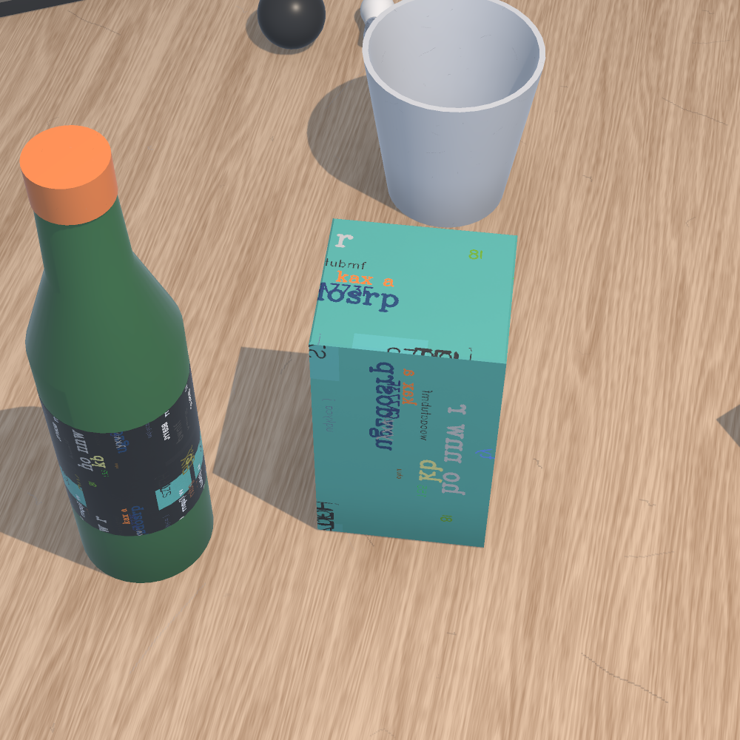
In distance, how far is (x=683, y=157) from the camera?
2.678 ft

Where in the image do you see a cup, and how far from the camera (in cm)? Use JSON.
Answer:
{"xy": [452, 71], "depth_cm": 78.5}

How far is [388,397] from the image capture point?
58.3cm

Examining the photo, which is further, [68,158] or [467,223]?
[467,223]

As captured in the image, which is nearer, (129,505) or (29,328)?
(29,328)

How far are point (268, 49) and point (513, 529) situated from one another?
13.84 inches

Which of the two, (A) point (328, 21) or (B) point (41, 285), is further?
(A) point (328, 21)

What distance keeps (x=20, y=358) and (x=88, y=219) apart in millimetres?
254

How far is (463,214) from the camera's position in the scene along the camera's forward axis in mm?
775

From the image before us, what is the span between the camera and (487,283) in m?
0.580

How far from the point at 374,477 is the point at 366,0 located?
0.356m

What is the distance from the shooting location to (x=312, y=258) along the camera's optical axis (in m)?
0.770

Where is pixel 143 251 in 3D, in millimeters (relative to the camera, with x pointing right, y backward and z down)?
(-119, -773, -62)

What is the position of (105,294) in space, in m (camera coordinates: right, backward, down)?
(-0.093, -0.521, -0.027)

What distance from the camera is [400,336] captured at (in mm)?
564

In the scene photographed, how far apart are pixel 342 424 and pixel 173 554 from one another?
0.336 feet

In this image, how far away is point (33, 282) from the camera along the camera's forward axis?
760 mm

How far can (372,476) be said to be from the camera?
62.9 centimetres
